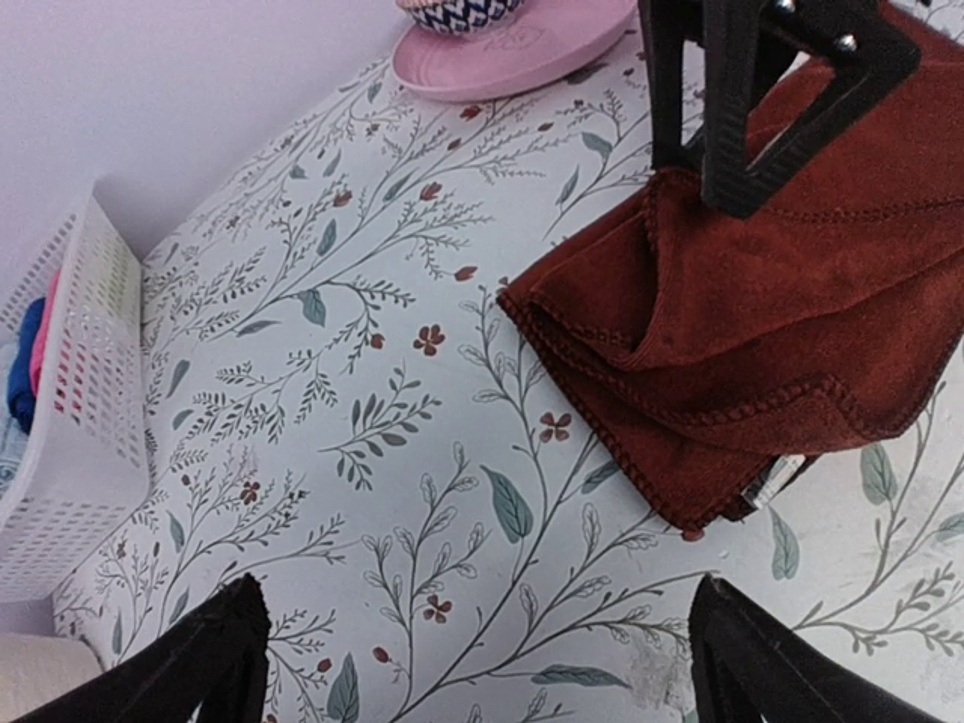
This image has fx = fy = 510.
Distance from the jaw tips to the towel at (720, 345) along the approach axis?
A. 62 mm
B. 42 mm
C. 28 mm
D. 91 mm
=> D. 91 mm
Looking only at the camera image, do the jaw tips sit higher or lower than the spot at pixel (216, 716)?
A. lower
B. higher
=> B. higher
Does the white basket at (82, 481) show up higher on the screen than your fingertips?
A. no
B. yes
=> B. yes
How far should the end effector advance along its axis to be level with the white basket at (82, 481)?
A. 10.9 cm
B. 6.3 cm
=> A. 10.9 cm
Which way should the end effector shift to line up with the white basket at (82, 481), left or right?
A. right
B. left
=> B. left
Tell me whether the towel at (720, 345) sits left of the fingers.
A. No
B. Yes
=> A. No
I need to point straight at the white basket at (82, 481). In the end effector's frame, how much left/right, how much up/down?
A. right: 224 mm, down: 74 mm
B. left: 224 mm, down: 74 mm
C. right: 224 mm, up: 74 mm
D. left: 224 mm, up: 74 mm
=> B. left: 224 mm, down: 74 mm
